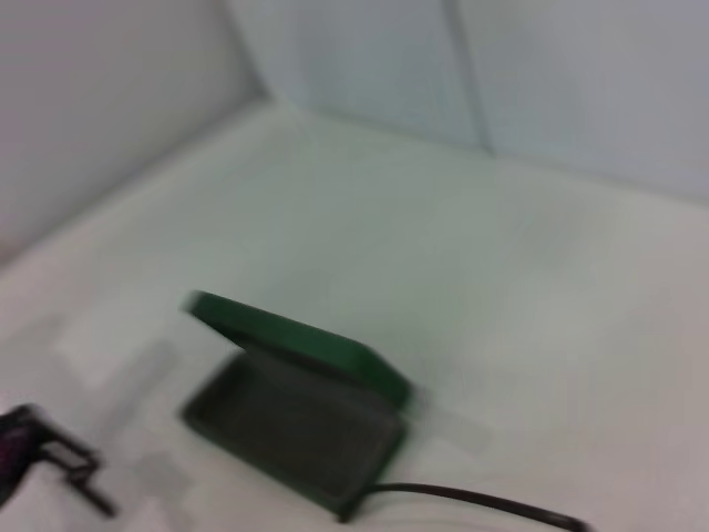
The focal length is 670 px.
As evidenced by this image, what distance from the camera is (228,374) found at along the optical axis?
1.681ft

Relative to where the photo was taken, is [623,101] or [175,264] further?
[175,264]

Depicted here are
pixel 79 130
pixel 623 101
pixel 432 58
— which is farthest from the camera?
pixel 79 130

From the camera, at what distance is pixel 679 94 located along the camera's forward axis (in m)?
0.429

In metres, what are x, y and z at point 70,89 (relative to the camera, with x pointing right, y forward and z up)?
(-0.325, 0.755, 0.200)

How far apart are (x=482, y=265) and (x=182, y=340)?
0.260 metres

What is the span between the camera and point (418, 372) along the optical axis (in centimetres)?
45.9

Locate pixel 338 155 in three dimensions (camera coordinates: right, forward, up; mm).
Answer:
(-25, 723, 122)

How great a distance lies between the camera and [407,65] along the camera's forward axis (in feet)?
2.015

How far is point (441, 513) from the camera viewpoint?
0.379 m

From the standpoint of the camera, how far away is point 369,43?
63.8cm

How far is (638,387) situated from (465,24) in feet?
0.979

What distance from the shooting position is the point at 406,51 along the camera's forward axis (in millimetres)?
601

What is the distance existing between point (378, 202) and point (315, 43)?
0.687 feet

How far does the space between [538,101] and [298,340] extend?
0.891 ft

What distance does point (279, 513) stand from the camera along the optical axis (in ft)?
1.348

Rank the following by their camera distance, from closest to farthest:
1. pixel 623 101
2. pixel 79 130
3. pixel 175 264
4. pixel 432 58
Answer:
1. pixel 623 101
2. pixel 432 58
3. pixel 175 264
4. pixel 79 130

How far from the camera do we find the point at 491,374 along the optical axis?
439 millimetres

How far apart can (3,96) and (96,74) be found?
100 mm

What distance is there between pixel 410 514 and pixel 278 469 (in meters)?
0.095

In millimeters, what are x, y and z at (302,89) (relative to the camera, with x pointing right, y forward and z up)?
(-72, 816, 218)

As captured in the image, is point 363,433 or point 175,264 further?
point 175,264
